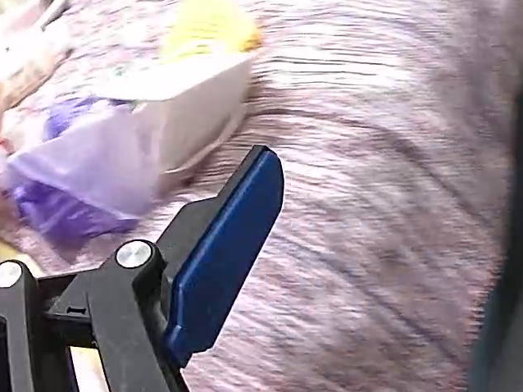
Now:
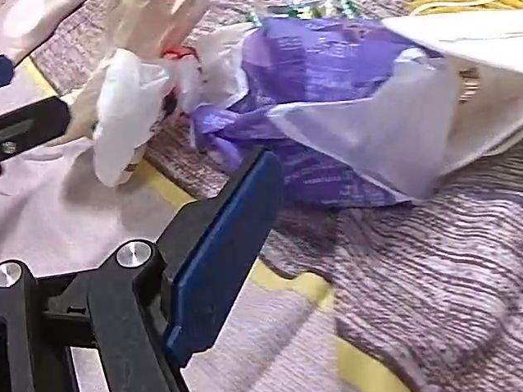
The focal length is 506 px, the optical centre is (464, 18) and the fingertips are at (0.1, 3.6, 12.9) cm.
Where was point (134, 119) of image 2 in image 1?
out of view
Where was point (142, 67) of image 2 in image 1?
out of view
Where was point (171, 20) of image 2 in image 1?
out of view
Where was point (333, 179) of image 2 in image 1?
[82, 212]
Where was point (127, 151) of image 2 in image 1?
out of view
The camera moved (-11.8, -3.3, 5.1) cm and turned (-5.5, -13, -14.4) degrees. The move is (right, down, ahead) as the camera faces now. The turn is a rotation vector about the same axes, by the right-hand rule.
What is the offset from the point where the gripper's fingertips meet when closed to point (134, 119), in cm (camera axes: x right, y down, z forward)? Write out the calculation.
Same point in image 1: out of view, so can't triangulate
Depth: about 18.7 cm
Right of the camera: about -14.7 cm
Down from the camera: about 4.5 cm
Offset = (right, down, depth) - fingertips = (-14.7, 4.5, 18.7) - (0.1, 3.6, 12.9) = (-14.8, 0.9, 5.8) cm
Is that point where the fingertips would close? no
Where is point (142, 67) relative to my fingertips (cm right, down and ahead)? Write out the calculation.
Same point in image 1: out of view, so can't triangulate
Depth: about 19.2 cm
Right of the camera: about -14.4 cm
Down from the camera: about 2.2 cm
Offset = (right, down, depth) - fingertips = (-14.4, 2.2, 19.2) - (0.1, 3.6, 12.9) = (-14.5, -1.4, 6.3) cm
Is that point where the fingertips would close? no
